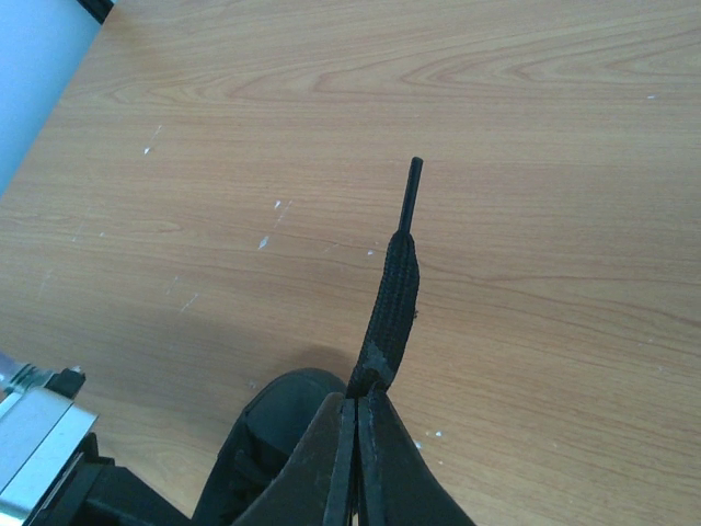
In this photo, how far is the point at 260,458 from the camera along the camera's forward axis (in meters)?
0.265

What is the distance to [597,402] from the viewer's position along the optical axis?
9.99 inches

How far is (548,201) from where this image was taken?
0.311 m

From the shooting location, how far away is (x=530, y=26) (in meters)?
0.377

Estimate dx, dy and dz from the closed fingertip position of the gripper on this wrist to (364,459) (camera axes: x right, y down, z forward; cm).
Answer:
(0.1, -0.4, -3.2)

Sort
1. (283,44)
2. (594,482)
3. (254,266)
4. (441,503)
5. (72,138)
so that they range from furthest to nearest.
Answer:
(72,138) > (283,44) > (254,266) > (594,482) > (441,503)

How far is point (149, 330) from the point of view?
1.267ft

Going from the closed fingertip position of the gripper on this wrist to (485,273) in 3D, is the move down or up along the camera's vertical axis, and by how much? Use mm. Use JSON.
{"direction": "up", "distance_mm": 26}

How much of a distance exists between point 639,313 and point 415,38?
0.316 m

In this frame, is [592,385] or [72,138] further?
[72,138]

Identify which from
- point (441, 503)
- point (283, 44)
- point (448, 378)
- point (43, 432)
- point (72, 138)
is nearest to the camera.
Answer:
point (441, 503)

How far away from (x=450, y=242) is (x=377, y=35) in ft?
0.821

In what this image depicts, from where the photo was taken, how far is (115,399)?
369mm

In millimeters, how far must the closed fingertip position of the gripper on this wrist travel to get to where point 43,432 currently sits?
104

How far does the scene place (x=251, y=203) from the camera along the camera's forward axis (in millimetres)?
405

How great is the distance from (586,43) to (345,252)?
10.42 inches

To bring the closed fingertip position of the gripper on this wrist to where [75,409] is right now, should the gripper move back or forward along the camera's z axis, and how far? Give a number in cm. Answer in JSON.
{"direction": "forward", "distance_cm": 4.6}

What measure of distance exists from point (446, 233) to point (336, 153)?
0.133 m

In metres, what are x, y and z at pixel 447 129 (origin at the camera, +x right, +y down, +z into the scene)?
(0.082, -0.112, 0.364)

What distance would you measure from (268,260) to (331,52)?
0.239 metres

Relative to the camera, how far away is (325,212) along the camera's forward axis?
37.2cm

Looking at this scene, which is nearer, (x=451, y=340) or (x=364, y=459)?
(x=364, y=459)

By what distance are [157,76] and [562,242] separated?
1.696 ft

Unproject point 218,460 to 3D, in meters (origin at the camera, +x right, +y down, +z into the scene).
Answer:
(-0.089, 0.133, 0.285)

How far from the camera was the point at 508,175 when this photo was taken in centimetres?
32.9

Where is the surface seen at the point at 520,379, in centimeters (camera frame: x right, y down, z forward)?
(10.8, 7.5, 27.2)

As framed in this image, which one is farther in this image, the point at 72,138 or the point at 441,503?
the point at 72,138
